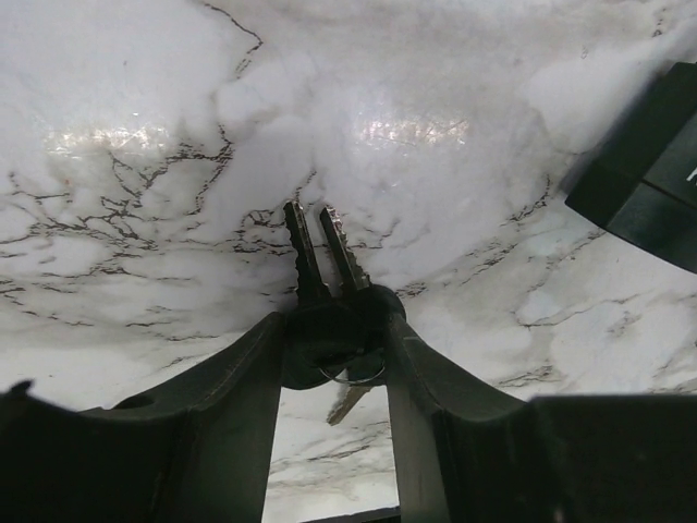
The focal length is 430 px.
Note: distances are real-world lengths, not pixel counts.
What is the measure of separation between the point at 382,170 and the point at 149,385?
0.116 metres

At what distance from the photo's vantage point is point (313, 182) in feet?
0.404

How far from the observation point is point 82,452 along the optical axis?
4.2cm

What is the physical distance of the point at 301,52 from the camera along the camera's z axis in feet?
0.338

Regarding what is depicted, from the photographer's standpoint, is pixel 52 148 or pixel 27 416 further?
pixel 52 148

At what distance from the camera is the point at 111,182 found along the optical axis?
0.368 feet

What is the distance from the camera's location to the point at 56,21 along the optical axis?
0.295 feet

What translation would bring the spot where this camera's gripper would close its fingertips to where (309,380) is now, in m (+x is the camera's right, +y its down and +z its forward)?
(-0.009, 0.024, 0.009)

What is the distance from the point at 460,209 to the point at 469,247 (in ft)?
0.056

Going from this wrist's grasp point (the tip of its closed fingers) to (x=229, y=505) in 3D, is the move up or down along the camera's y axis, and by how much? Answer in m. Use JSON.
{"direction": "down", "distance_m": 0.026}

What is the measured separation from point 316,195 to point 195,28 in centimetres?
5.1

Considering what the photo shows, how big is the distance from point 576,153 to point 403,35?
0.070 meters

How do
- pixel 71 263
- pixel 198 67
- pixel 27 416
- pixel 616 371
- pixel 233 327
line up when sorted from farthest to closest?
pixel 616 371 → pixel 233 327 → pixel 71 263 → pixel 198 67 → pixel 27 416

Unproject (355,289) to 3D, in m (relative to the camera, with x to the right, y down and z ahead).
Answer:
(0.001, 0.007, 0.142)

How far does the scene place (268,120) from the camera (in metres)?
0.111

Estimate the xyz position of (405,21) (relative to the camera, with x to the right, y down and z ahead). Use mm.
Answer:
(13, -60, 103)

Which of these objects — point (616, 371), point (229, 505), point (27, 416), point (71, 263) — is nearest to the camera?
point (27, 416)

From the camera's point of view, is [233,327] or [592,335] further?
[592,335]

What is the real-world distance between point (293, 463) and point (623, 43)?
0.210m

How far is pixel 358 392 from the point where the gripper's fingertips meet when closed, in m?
0.051

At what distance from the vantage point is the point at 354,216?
0.436 feet

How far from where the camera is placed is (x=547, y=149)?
13.2cm

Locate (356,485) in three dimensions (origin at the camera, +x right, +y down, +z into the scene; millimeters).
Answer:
(3, 121, 234)

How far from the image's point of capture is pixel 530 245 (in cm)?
15.5

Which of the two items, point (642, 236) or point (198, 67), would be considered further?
point (642, 236)

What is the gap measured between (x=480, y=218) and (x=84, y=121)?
11.7cm

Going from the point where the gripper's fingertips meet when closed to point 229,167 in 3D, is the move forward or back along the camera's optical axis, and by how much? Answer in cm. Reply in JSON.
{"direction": "back", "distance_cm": 3.3}
